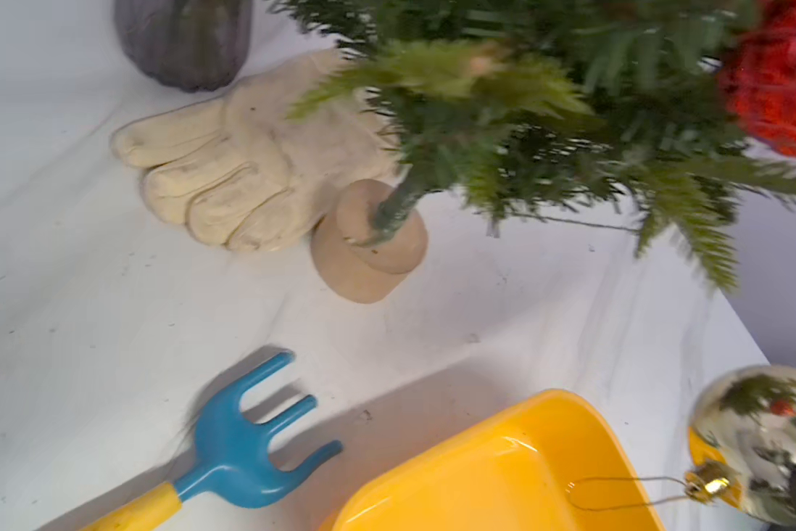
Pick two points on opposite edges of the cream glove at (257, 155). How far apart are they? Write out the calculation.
Actual size ≈ 13.3 cm
Edge pixels: (232, 91), (292, 242)
Size in pixels = √((292 − 232)² + (242 − 91)²) = 162 px
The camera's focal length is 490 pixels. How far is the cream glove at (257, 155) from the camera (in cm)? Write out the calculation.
Depth = focal length × actual size / size in pixels = 490 × 13.3 / 162 = 40.2 cm
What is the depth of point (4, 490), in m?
0.25
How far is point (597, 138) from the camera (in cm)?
19.8
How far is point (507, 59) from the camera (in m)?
0.14
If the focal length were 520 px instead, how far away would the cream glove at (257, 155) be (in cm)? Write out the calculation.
Depth = focal length × actual size / size in pixels = 520 × 13.3 / 162 = 42.7 cm
